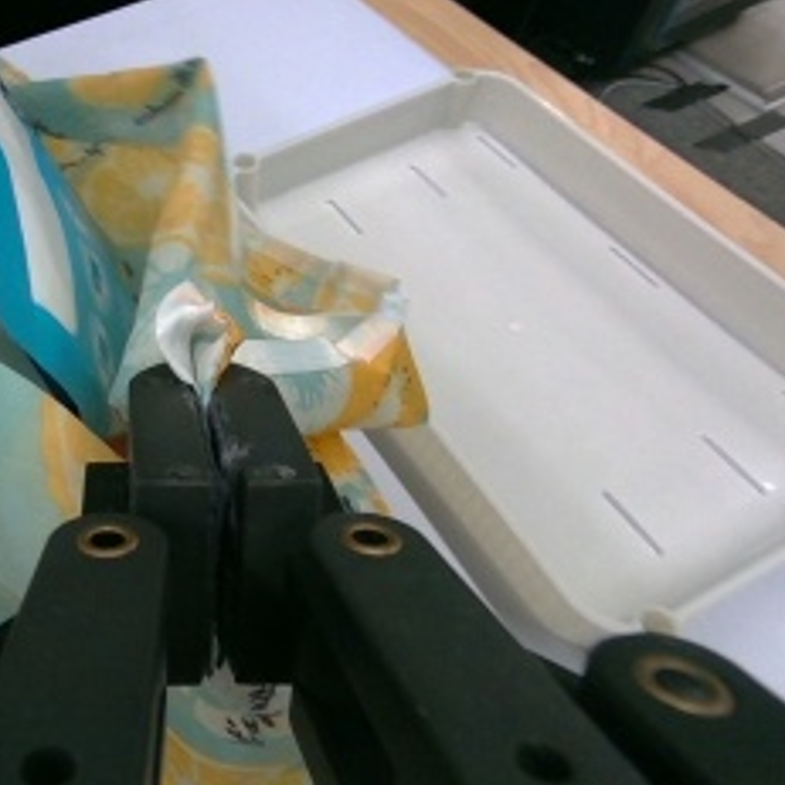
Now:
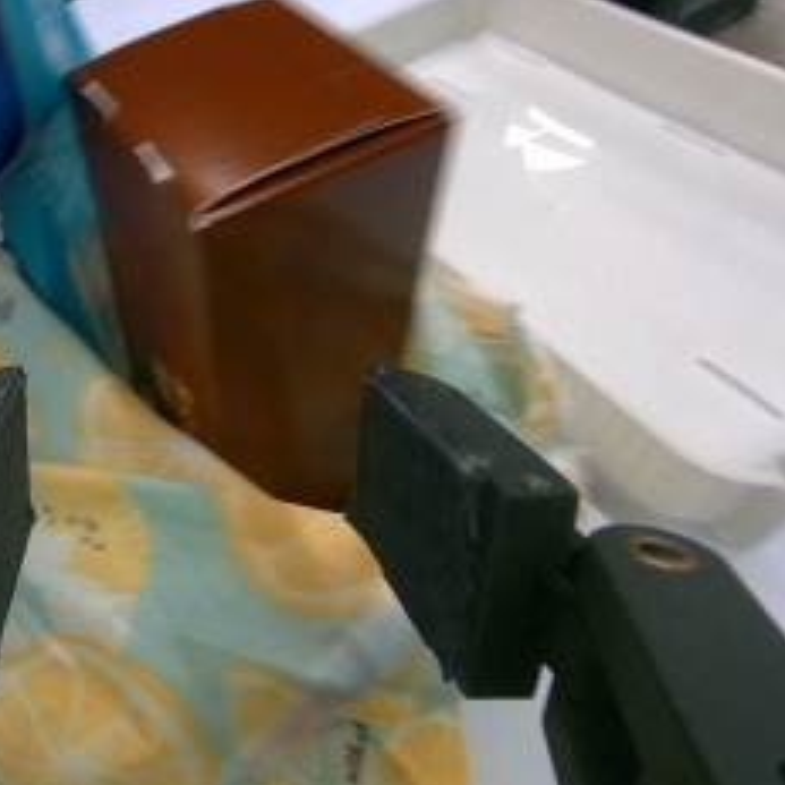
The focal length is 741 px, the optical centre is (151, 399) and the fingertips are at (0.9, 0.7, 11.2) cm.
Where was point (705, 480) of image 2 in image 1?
[584, 623]
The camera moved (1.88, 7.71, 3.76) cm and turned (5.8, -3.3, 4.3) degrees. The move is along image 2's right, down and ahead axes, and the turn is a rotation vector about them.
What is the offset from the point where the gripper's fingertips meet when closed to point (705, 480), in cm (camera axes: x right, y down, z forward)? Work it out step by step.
Match in image 1: (584, 623)
Lens distortion: small
Corrected for the turn = (584, 623) rotated by (-5.8, 3.3, -4.3) degrees = (680, 680)
Parallax in y = 680 − 480 = 200 px
Pixels from centre = 680 − 399 = 281 px
Depth = (focal length × move down − pixels from centre × move ahead) ÷ parallax = (741 × 7.71 − 281 × 3.76) ÷ 200 = (5713.11 − 1056.56) ÷ 200 = 4656.55 ÷ 200 = 23.3 cm
Right of the camera ≈ 17.6 cm
Down from the camera ≈ 2.6 cm
From the fingertips = (right, down, depth) − fingertips = (17.6, 2.6, 23.3) − (0.9, 0.7, 11.2) = (16.7, 1.9, 12.1) cm
If I closed now, would that point be between the fingertips? no
